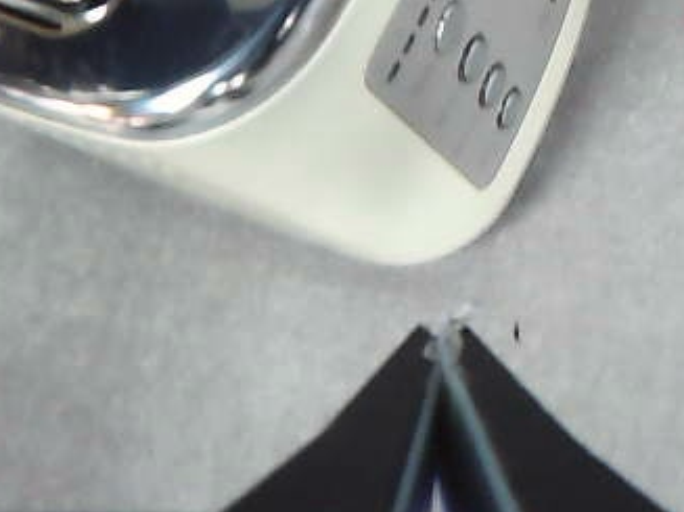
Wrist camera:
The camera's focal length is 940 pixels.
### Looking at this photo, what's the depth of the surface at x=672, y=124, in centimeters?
33.1 centimeters or so.

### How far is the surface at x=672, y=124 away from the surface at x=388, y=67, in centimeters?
Best guess: 15.8 centimeters.

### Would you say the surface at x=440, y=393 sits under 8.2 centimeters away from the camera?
no

